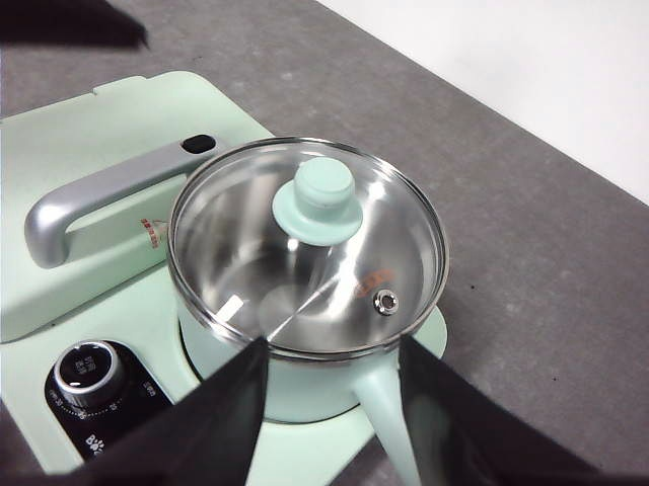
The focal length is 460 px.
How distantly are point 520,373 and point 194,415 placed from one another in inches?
14.51

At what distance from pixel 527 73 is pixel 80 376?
60.6 centimetres

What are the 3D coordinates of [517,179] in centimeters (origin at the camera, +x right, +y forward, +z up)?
(22.7, 56.4, 7.6)

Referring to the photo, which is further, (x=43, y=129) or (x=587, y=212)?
(x=587, y=212)

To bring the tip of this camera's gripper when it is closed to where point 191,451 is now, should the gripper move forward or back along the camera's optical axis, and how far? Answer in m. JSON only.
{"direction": "back", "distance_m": 0.051}

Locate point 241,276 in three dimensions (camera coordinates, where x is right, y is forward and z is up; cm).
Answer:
(-6.1, 30.7, -2.4)

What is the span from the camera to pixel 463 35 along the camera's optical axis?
641 millimetres

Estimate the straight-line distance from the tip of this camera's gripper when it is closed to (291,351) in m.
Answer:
0.094

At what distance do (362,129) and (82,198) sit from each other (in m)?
0.379

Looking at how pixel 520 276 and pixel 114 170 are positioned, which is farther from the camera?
pixel 520 276

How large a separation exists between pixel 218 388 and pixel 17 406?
0.769ft

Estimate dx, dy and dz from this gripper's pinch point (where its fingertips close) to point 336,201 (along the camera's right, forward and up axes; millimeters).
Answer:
(1, 105, 49)

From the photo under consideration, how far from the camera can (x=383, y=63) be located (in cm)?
69.3

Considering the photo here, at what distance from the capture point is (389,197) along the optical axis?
0.295m

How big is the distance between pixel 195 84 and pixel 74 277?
0.729 ft

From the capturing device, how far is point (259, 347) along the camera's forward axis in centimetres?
11.2

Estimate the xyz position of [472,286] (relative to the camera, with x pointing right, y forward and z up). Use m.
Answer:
(0.135, 0.444, -0.043)

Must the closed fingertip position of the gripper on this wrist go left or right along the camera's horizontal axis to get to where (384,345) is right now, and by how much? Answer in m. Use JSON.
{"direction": "right", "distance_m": 0.025}

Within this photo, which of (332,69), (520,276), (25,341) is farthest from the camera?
(332,69)

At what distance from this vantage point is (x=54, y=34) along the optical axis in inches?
6.44

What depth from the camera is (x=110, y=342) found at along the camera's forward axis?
0.940ft

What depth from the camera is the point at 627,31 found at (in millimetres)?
504

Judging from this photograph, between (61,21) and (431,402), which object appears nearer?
(431,402)

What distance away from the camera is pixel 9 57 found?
21.24 inches

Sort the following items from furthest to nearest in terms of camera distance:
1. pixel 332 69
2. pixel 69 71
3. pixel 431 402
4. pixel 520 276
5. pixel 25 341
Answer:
pixel 332 69, pixel 69 71, pixel 520 276, pixel 25 341, pixel 431 402

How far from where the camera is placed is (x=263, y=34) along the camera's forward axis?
0.686 m

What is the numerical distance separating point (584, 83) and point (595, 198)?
5.59 inches
